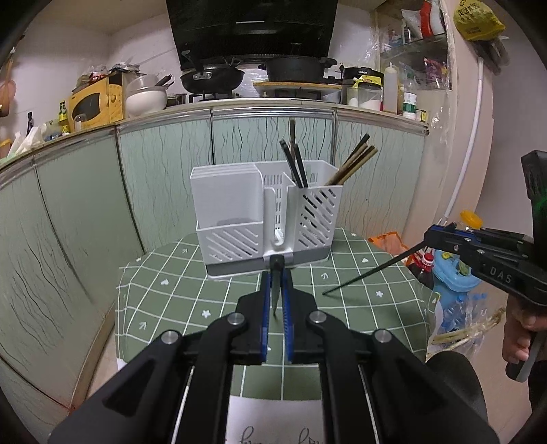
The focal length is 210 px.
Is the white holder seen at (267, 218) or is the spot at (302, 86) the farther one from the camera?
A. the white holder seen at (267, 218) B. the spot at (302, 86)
B. the spot at (302, 86)
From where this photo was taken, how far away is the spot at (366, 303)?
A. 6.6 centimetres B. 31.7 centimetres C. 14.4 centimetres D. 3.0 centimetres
B. 31.7 centimetres
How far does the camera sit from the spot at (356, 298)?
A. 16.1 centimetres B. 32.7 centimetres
B. 32.7 centimetres
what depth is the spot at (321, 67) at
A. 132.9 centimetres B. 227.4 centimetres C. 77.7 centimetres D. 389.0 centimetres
C. 77.7 centimetres
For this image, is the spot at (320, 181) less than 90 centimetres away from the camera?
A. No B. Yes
B. Yes
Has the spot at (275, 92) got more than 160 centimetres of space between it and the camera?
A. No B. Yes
A. No
